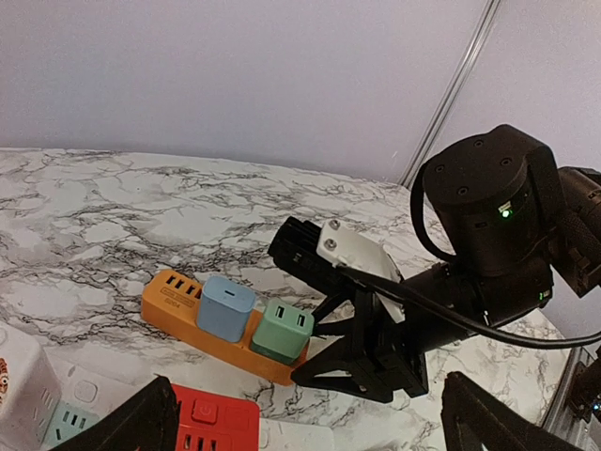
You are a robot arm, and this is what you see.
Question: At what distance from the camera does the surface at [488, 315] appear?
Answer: I'd say 18 cm.

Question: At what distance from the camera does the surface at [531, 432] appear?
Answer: I'd say 5 cm.

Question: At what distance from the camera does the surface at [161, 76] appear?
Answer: I'd say 48 cm.

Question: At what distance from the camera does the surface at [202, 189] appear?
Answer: I'd say 50 cm.

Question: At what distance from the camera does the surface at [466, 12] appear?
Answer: I'd say 70 cm.

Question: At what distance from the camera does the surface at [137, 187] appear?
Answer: I'd say 43 cm.

